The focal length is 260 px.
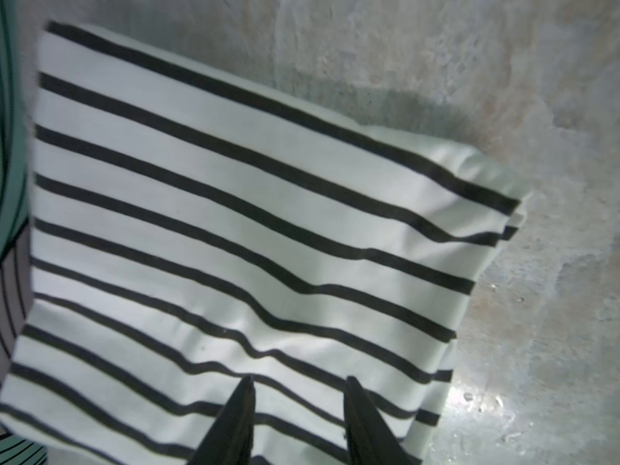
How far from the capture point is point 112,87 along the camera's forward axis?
0.350 ft

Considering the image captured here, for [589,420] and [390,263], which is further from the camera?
[589,420]

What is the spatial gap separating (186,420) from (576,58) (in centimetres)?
23.4

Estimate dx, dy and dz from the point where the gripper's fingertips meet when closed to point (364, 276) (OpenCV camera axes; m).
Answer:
(0.029, -0.034, 0.023)

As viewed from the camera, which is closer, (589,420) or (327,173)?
(327,173)

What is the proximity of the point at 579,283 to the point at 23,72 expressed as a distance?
0.984 feet

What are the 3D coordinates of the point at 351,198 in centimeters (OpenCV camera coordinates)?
(1.7, -1.3, 10.9)

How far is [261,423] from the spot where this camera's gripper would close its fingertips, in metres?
0.053

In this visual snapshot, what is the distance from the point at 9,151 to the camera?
0.453 ft

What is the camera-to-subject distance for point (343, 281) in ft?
0.383

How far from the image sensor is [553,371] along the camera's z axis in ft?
0.456

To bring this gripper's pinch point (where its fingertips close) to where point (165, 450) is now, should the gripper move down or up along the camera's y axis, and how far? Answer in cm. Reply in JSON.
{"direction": "down", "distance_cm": 5.1}

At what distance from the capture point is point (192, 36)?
12.4 centimetres

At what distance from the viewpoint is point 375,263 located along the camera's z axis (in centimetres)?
11.5

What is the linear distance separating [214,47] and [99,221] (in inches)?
3.72

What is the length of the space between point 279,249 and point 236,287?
27 millimetres

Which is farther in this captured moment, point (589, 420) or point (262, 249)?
point (589, 420)

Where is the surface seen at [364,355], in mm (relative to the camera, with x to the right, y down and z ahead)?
(25, 53, 120)

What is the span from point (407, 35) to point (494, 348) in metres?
0.149

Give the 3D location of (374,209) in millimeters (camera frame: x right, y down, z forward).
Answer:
(26, -9, 110)

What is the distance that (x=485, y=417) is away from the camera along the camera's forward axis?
0.477ft

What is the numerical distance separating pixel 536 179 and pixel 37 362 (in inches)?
10.13

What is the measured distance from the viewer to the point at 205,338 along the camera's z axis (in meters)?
0.123

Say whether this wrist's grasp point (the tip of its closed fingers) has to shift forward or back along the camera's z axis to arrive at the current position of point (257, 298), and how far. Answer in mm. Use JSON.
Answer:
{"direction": "forward", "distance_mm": 28}

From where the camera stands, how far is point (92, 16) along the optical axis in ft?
0.410
